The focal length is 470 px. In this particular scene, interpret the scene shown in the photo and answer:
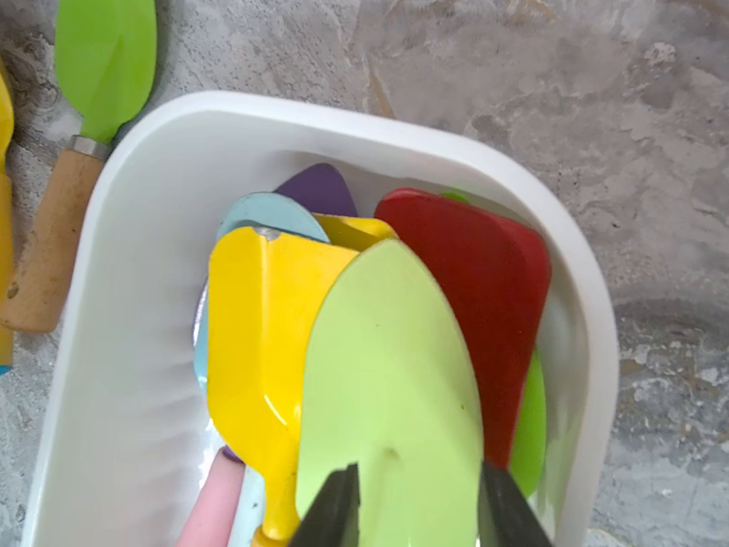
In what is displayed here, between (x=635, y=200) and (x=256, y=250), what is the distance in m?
0.13

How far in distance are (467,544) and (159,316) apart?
129mm

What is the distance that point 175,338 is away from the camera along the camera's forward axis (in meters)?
0.19

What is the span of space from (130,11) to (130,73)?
0.03 meters

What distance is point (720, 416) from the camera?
13.8 centimetres

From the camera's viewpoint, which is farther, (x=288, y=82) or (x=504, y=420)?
(x=288, y=82)

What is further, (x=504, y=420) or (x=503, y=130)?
(x=503, y=130)

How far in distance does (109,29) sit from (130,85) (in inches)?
1.10

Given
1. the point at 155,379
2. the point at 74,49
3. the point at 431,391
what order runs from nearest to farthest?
the point at 431,391, the point at 155,379, the point at 74,49

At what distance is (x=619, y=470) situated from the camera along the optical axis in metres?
0.15

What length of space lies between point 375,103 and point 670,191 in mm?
114

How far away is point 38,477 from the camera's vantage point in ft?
0.57

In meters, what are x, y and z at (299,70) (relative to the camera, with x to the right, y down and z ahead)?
(-0.028, -0.084, 0.203)

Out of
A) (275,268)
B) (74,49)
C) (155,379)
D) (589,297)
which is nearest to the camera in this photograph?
(589,297)

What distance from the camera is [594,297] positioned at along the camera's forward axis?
94 millimetres

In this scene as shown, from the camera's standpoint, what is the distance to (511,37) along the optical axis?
0.16 meters

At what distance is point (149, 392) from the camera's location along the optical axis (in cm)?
19.2

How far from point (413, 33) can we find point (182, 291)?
12.9 centimetres

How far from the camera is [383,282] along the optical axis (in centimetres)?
13.5

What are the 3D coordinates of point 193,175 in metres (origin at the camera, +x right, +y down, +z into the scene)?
(-0.057, -0.032, 0.167)

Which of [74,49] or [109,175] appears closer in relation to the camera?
[109,175]

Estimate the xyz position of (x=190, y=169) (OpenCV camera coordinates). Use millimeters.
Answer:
(-58, -34, 165)

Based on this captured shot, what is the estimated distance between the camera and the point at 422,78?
0.582 ft
